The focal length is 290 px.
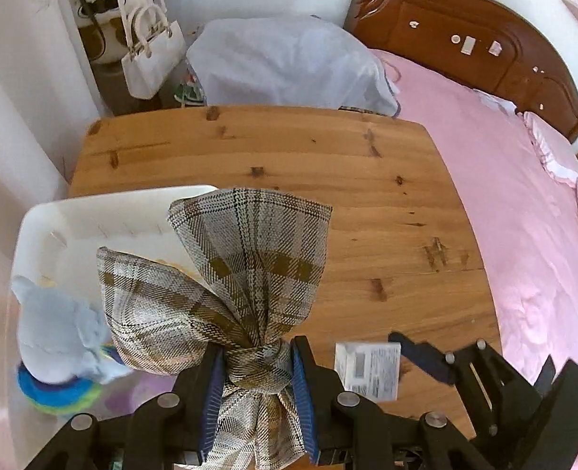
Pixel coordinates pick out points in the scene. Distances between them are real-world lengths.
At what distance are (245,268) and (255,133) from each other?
382 mm

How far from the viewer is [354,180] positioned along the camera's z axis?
442 millimetres

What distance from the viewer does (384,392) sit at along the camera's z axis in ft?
0.537

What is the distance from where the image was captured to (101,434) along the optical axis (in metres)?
0.053

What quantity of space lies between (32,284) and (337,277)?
1.126 ft

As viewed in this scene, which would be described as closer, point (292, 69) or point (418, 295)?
point (418, 295)

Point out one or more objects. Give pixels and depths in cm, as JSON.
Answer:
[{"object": "wooden counter", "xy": [374, 199], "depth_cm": 43.5}, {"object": "plaid cloth bow", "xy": [237, 284], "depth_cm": 11.0}]

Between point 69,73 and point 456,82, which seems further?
point 456,82

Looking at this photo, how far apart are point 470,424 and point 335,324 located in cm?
28.8

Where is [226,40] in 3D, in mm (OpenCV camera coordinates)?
(-141, -508, 613)

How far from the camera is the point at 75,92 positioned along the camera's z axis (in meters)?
0.337

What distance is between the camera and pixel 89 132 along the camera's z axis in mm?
397

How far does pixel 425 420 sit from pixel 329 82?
74.2 cm

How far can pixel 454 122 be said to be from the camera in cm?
77.8

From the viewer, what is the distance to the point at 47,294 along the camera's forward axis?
0.577 feet

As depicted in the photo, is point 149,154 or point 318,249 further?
point 149,154

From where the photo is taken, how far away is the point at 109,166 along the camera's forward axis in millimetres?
377

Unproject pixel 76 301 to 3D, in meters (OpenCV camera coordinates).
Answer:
(-0.175, 0.051, 0.187)
